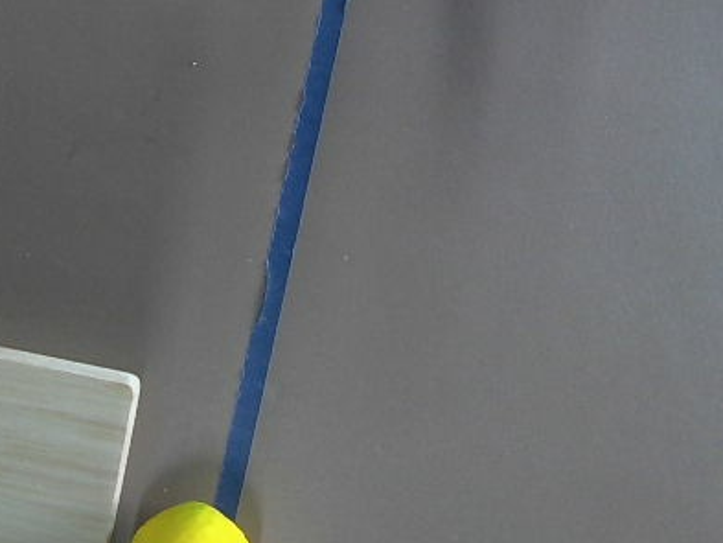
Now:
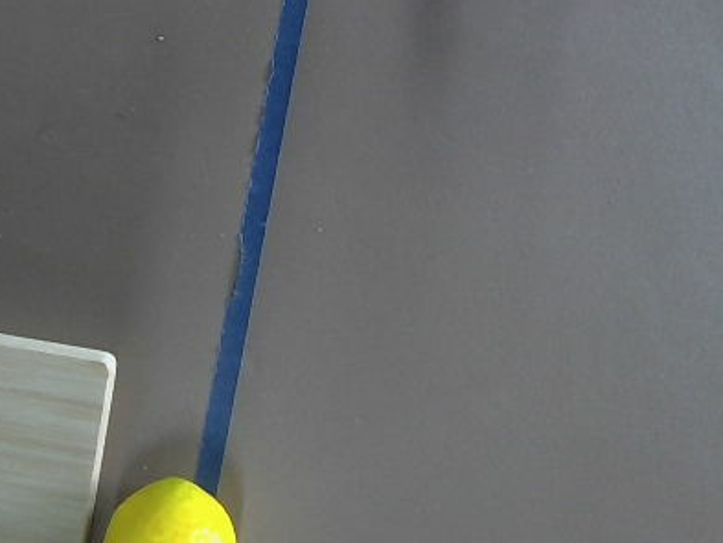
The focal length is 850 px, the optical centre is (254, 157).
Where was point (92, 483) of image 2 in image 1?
[113, 504]
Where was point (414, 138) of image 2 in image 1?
[443, 171]
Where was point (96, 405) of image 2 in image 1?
[120, 427]
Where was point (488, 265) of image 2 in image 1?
[513, 299]
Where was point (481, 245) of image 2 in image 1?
[506, 279]
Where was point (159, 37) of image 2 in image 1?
[192, 63]
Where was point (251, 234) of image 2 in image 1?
[278, 261]
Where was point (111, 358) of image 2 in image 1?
[135, 380]
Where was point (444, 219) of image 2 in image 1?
[470, 252]
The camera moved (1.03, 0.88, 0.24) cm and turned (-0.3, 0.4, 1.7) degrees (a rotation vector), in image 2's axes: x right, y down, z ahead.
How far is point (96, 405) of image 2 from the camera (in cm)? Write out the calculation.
Match in image 1: (120, 427)
Lens distortion: small
Corrected for the turn = (120, 427) rotated by (0.3, -0.4, -1.7) degrees = (122, 426)
Parallax in x = 122 - 96 = 26 px
Pixels from centre = 122 - 254 = -132 px
Depth = (focal length × move right - pixels from centre × move ahead) / parallax = (850 × 1.03 - (-132) × 0.24) / 26 = (875.5 - (-31.68)) / 26 = 907.18 / 26 = 34.9 cm
